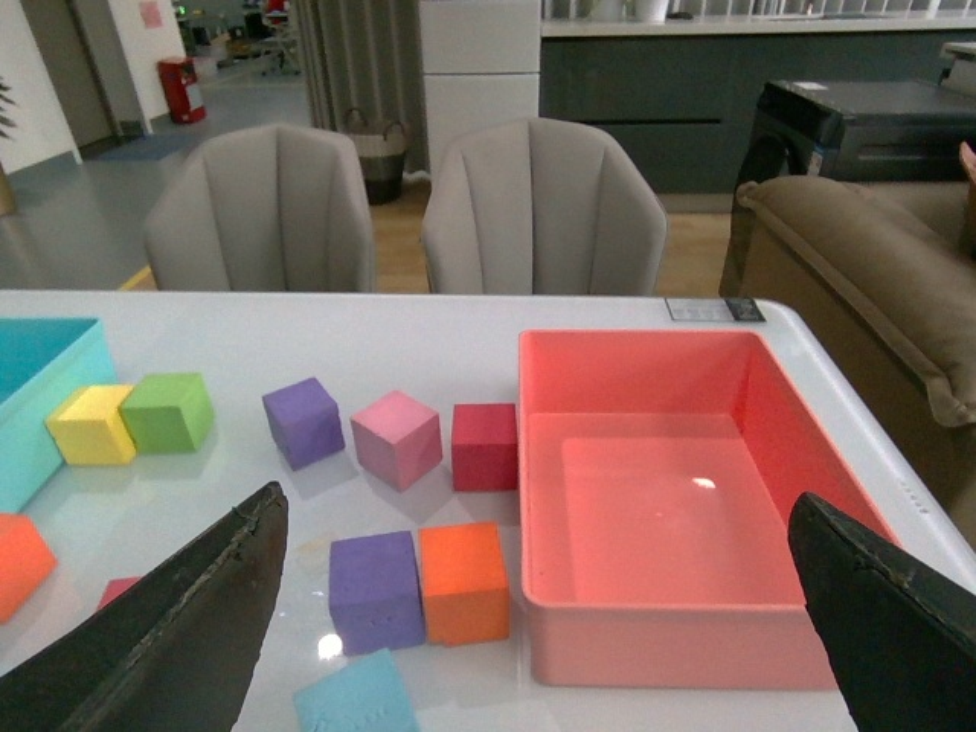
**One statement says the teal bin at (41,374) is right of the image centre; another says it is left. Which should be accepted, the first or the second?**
the second

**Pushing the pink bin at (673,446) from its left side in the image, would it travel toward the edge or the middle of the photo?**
the edge

